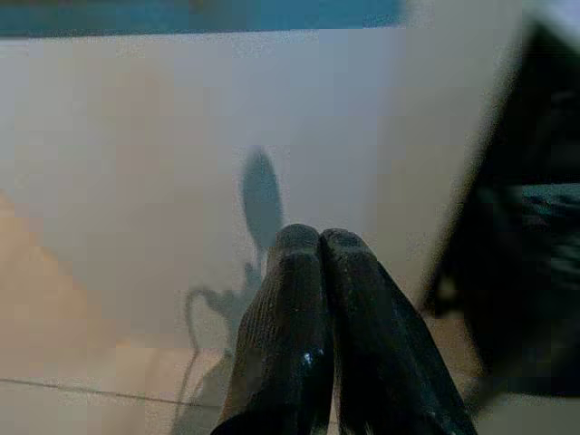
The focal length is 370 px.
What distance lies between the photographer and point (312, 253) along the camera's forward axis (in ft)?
0.259

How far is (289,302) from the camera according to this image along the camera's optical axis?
0.214ft

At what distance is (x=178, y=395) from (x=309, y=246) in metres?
0.876

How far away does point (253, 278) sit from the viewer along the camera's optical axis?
1.822 feet

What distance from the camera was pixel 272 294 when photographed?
0.227 ft

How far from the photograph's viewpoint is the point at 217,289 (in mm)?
588

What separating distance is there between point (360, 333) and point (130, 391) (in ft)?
3.091

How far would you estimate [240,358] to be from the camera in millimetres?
63

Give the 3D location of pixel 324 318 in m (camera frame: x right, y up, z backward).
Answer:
(0.007, -0.019, -0.064)

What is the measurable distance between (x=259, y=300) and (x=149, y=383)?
3.007 feet

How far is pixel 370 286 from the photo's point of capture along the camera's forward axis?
70 mm

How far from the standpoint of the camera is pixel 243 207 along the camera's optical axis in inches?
18.06

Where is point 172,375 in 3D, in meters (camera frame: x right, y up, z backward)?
(-0.269, -0.387, -0.851)

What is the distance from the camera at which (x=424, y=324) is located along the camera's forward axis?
0.070 meters

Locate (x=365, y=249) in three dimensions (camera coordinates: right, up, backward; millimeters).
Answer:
(18, -9, -82)
